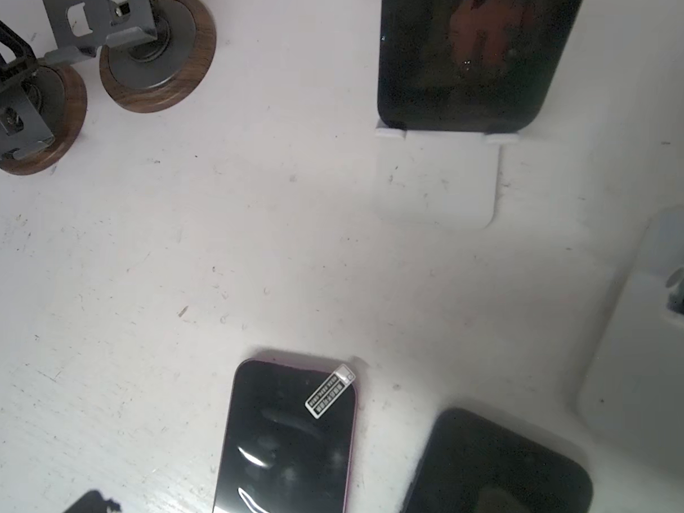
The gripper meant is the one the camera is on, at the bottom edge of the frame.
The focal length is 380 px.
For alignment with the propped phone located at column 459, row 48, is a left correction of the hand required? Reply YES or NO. NO.
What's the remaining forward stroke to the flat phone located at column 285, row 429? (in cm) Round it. 9 cm.
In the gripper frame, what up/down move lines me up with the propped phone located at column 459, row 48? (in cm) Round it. Up by 10 cm.
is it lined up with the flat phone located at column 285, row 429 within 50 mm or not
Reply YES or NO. NO.
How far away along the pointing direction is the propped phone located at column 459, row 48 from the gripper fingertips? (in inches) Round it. 5 in.
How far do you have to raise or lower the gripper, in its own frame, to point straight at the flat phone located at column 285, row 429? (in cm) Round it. Down by 7 cm.
